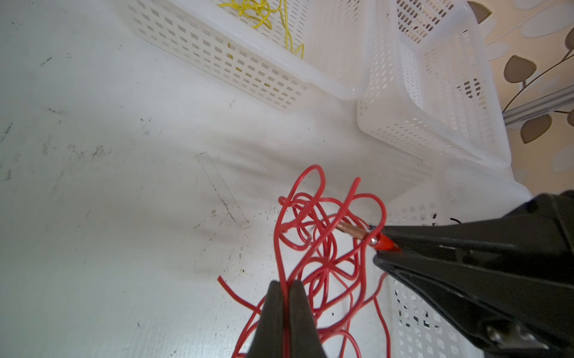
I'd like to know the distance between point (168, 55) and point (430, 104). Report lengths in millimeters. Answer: 484 mm
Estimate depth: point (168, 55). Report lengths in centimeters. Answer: 22.1 cm
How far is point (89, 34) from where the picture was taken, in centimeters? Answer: 19.3 cm
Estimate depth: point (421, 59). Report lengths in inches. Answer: 18.4 in
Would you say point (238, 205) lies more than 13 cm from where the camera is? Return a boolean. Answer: true
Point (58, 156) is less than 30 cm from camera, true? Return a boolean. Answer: true
